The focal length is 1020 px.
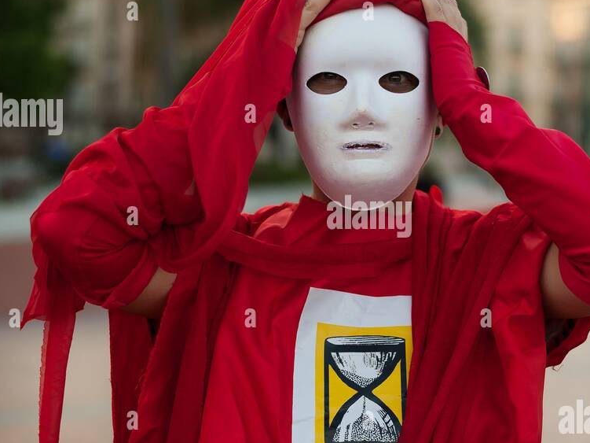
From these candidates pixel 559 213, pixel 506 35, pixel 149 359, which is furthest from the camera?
pixel 506 35

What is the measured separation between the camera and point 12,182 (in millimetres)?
27984

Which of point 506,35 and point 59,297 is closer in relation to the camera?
point 59,297

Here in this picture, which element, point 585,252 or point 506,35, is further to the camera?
point 506,35

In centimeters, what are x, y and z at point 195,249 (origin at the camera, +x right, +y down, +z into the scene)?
(-21, 6, 220)

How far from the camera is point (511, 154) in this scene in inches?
82.0

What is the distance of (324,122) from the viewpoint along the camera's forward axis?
2.30 m

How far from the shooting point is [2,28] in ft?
123

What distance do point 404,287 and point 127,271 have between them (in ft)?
2.04

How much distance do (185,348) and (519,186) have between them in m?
0.85

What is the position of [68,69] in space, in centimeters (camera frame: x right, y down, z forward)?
(-1084, -728, 5018)

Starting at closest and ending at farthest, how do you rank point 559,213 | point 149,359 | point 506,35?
1. point 559,213
2. point 149,359
3. point 506,35

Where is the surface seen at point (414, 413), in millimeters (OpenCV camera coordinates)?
(259, 416, 2188)

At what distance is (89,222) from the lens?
2.16 metres

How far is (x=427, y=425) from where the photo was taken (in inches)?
84.1

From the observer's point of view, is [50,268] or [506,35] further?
[506,35]

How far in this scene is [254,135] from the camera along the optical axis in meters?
2.20

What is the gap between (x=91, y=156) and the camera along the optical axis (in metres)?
2.22

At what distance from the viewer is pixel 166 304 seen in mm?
2371

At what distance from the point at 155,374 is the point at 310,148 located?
63cm

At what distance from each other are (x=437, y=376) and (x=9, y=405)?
7.11 meters

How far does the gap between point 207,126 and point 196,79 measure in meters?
0.23

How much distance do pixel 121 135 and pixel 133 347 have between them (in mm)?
581
